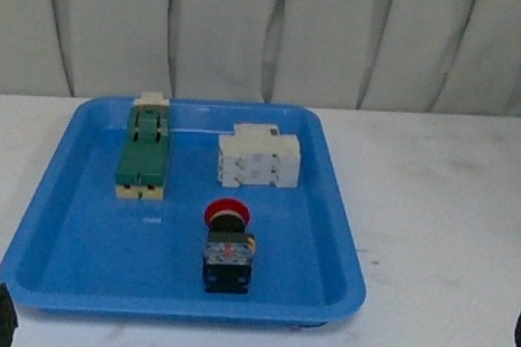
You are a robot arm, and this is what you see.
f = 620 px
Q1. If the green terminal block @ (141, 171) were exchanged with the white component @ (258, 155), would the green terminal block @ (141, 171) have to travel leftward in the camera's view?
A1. no

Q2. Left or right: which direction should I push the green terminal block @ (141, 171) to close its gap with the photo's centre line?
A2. right

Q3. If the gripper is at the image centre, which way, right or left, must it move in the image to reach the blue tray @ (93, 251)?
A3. left

